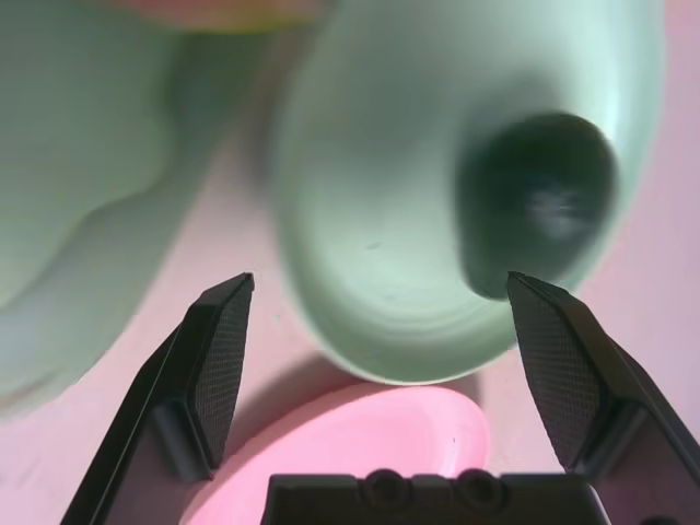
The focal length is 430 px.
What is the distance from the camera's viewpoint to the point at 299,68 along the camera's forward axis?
0.14m

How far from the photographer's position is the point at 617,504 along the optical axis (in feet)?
0.25

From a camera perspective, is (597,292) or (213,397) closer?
(213,397)

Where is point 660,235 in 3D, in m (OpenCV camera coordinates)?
(0.208, -0.017, 0.280)

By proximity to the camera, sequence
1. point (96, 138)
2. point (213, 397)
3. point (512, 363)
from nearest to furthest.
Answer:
point (213, 397) → point (96, 138) → point (512, 363)

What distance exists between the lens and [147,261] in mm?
147

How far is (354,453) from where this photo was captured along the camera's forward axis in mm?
225

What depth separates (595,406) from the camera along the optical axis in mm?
79

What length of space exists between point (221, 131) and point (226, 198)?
0.02 meters

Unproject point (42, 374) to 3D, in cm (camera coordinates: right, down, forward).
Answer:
(-10.4, 3.9, 14.6)

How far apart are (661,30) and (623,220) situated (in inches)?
4.21

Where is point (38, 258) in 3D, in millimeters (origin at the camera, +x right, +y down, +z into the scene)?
(-95, -1, 132)

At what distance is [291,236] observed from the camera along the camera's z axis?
164 millimetres

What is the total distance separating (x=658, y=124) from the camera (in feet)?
0.77

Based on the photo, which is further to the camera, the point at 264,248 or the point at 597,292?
the point at 597,292

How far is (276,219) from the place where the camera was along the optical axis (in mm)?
161

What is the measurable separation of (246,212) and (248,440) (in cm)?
10.7

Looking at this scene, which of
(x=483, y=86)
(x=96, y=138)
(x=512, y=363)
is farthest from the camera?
(x=512, y=363)

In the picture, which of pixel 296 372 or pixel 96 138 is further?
pixel 296 372

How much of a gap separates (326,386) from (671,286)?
0.900ft

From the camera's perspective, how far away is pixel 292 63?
141mm

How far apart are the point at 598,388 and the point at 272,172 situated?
0.388 feet

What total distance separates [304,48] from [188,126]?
0.05m
